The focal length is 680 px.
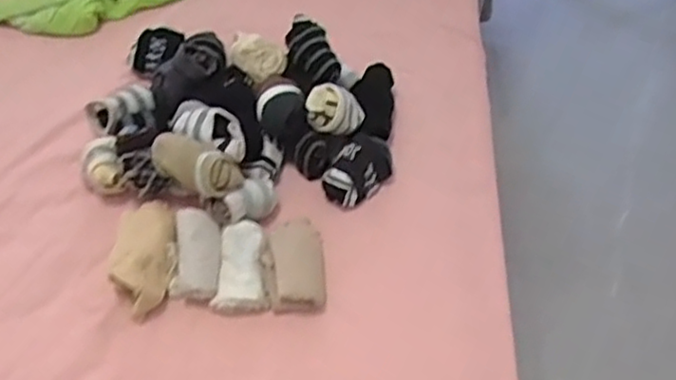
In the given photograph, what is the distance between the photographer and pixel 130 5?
103.1 centimetres

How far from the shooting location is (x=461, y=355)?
2.499ft

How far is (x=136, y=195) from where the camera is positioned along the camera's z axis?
2.688 ft

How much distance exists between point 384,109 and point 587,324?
3.990ft

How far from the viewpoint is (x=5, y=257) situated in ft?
2.534

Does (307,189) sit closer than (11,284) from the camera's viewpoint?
No

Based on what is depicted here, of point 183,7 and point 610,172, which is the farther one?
point 610,172

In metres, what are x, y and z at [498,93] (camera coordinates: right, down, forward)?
(0.451, -0.270, 1.907)

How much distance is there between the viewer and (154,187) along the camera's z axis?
0.818m

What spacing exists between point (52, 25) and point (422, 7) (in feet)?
1.835

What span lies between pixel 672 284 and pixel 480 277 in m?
1.226

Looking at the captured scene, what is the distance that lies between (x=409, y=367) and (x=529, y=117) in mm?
1295

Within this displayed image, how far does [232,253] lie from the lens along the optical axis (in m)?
0.774

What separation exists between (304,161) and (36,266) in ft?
1.102

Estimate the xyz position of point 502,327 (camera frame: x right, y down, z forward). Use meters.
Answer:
(0.189, 0.157, 0.780)

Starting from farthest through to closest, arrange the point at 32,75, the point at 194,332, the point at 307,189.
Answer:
the point at 32,75 > the point at 307,189 > the point at 194,332

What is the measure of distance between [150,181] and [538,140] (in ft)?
4.421

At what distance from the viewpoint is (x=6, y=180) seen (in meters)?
0.880

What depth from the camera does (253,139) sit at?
84.4cm

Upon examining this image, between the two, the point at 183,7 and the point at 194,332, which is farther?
the point at 183,7

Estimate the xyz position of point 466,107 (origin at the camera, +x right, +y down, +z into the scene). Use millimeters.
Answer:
(185, -118, 980)

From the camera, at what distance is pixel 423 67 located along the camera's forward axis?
3.372ft

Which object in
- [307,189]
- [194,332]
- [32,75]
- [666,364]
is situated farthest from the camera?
[666,364]
